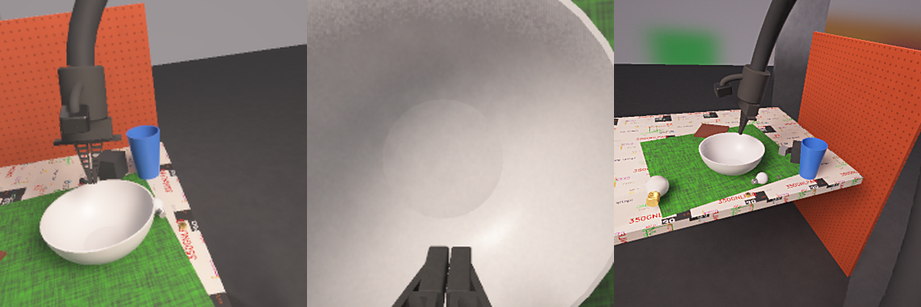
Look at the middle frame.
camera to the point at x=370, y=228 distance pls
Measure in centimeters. 20.8
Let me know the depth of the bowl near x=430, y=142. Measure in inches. 8.5
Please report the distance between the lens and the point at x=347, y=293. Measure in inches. 7.1
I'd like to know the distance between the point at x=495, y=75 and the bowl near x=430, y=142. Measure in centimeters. 5.5
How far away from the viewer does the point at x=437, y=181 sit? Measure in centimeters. 21.8
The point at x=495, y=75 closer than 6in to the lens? no
